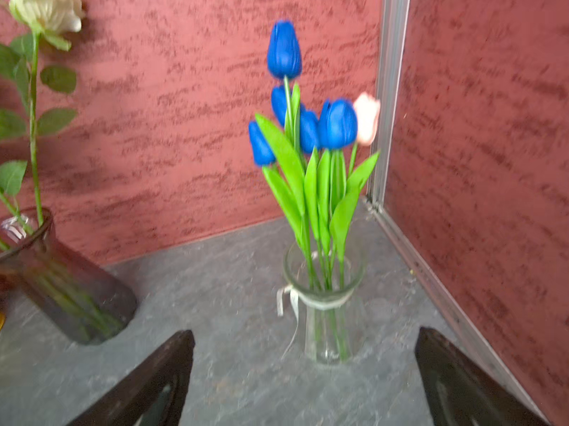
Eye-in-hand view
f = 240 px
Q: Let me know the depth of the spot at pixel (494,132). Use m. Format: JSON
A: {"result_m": 0.277}
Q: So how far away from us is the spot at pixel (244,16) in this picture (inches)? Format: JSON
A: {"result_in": 14.4}
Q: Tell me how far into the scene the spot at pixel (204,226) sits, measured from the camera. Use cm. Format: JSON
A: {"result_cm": 59.3}
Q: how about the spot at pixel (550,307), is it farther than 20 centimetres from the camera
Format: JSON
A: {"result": true}
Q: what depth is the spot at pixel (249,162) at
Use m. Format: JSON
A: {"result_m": 0.514}
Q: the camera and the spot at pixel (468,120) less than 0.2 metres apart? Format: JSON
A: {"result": false}
